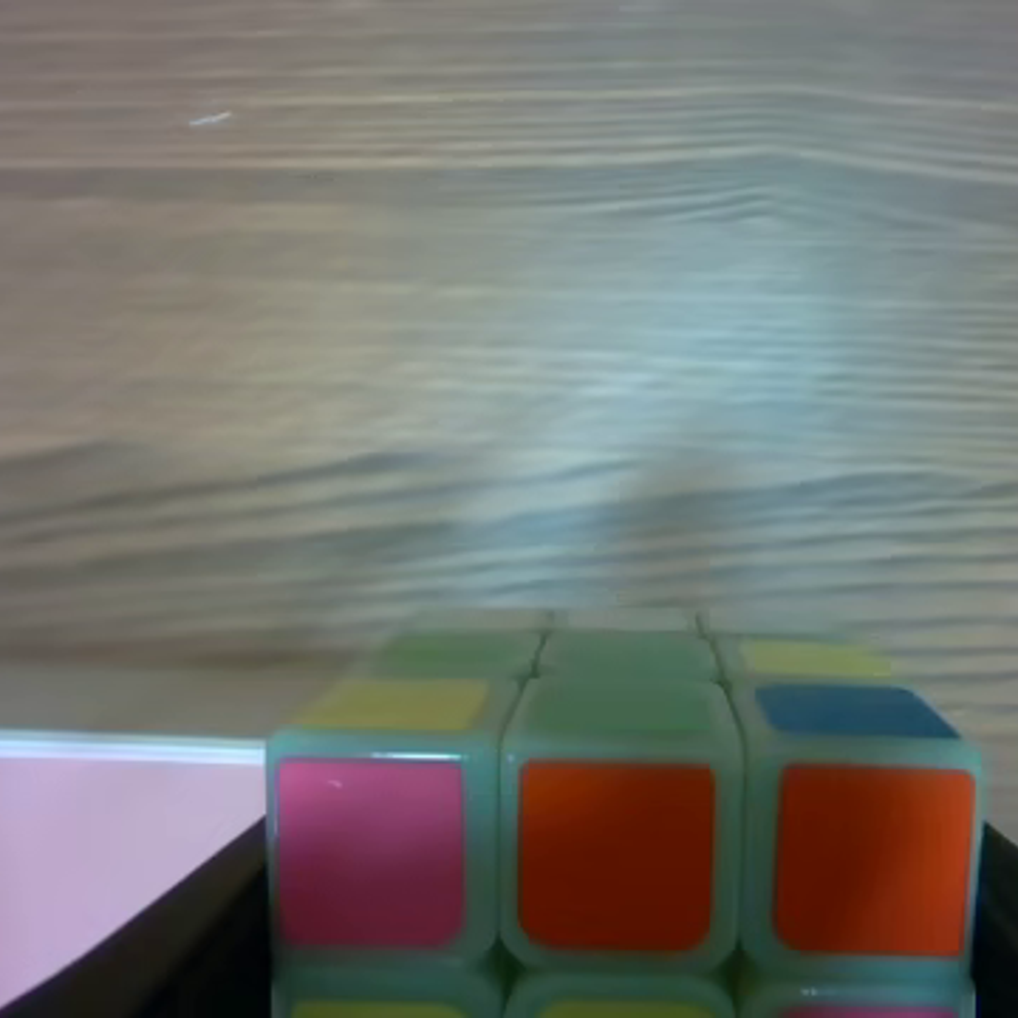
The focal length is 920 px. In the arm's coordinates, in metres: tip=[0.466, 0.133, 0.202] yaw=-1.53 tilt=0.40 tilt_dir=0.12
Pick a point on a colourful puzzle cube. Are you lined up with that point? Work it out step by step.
Colourful puzzle cube: at (861, 767)
Spot straight below the gripper: (609, 842)
Offset right in the image ≈ 0.020 m
Offset up in the image ≈ 0.016 m
Image right, in the arm's axes = (cos(yaw), sin(yaw)) = (cos(-1.53), sin(-1.53)) = (0.041, -0.999)
Image up, in the arm's axes = (-sin(yaw), cos(yaw)) = (0.999, 0.041)
Move = offset right · image right + offset up · image up = 0.020 · (0.041, -0.999) + 0.016 · (0.999, 0.041) = (0.017, -0.019) m
New position = tip + move = (0.466, 0.133) + (0.017, -0.019) = (0.483, 0.114) m
Distance to move = √(0.017² + (-0.019)²) = 0.025 m
Lined up (within 0.02 m)? 0.025 ≥ 0.02, so no
